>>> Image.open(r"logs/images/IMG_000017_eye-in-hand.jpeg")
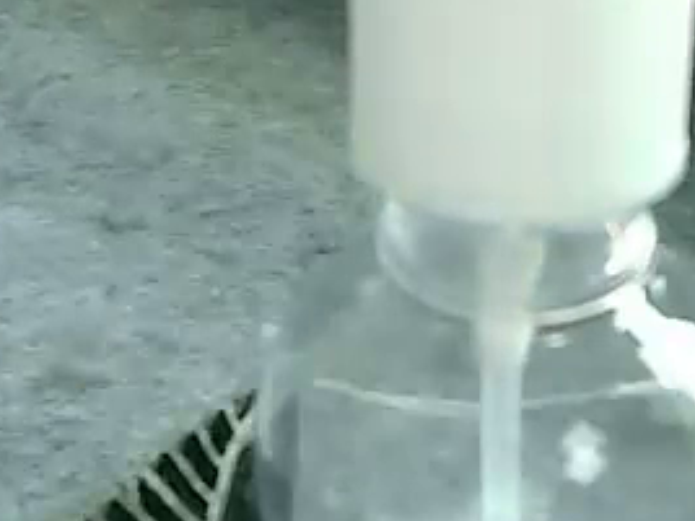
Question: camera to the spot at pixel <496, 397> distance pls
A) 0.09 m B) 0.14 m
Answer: A

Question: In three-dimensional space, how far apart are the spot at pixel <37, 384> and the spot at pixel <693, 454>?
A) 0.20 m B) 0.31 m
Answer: A

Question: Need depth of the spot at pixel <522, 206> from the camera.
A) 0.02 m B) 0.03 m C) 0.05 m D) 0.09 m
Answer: D

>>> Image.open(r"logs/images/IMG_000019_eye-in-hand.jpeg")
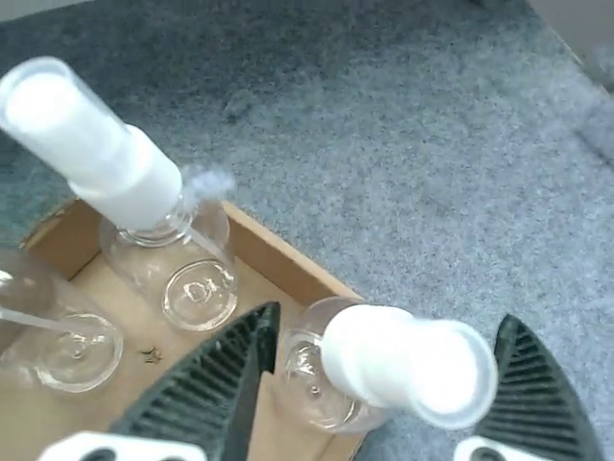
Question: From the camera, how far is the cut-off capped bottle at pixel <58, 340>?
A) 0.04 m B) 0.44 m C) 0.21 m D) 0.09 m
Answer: C

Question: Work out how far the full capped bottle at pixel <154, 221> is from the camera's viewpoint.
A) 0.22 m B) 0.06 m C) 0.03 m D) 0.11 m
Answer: D

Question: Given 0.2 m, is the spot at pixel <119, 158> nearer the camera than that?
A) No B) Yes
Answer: B

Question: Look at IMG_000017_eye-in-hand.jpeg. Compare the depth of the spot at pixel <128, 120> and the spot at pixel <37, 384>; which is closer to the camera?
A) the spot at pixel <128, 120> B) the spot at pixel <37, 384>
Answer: B

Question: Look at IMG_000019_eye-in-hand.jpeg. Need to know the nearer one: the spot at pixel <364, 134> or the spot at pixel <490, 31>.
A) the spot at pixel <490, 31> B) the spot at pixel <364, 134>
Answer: B

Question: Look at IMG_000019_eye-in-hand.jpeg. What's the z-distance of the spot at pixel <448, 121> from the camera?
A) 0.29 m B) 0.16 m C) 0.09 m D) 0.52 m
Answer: A

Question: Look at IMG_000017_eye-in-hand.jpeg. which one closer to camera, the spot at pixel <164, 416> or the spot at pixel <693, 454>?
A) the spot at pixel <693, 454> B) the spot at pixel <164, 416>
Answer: A

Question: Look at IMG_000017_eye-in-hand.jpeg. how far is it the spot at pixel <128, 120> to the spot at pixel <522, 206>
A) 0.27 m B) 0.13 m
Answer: A

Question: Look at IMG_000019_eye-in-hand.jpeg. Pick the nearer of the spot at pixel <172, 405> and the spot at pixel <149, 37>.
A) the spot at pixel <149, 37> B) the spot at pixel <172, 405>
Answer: B

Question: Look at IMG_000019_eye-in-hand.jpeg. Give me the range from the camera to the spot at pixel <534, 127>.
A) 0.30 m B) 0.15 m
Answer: A

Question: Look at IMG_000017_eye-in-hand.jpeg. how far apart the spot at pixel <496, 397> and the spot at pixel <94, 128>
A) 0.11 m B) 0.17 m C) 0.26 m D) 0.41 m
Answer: C

